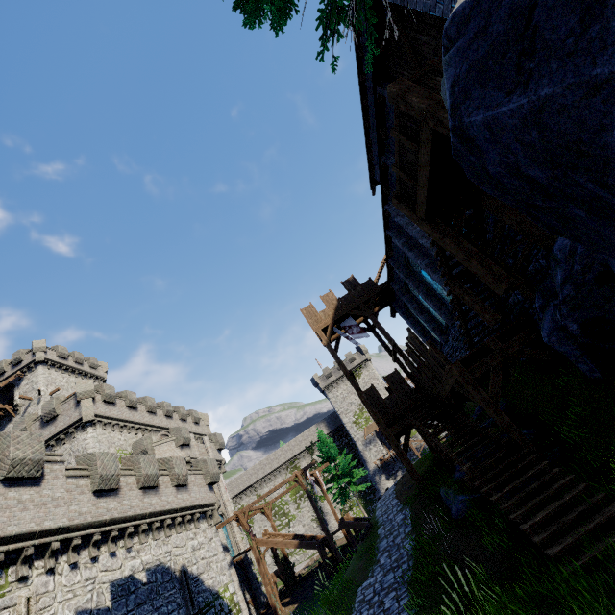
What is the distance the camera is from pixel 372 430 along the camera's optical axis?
1960 inches

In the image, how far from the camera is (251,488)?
177ft

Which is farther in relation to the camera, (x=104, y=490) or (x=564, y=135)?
(x=104, y=490)

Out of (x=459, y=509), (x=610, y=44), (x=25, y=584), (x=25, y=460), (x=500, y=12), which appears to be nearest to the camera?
(x=610, y=44)

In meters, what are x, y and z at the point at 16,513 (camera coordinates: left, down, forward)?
(10.81, 7.67, 11.44)

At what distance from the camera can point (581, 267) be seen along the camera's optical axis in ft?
22.1

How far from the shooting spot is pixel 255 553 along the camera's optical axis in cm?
2558

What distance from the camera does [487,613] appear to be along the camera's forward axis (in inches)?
229

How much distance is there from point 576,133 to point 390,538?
15.3 meters

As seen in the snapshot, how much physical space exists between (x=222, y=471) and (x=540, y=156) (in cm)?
4030

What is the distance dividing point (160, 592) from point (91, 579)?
411 cm

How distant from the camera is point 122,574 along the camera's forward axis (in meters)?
14.2

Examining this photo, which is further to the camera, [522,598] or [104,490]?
[104,490]

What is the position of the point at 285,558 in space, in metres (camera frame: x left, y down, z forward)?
(2.08, 24.22, 29.64)

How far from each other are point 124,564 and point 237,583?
53.7ft

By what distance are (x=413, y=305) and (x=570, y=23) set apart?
69.7 feet

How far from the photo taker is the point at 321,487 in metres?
31.5

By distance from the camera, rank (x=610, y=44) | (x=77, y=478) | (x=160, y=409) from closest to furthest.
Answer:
(x=610, y=44) → (x=77, y=478) → (x=160, y=409)

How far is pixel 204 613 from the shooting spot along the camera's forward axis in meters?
16.9

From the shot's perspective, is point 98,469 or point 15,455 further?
point 98,469

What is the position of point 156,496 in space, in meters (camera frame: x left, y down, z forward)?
(8.88, 11.08, 18.05)

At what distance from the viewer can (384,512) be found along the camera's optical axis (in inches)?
630

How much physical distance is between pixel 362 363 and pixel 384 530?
4215 cm
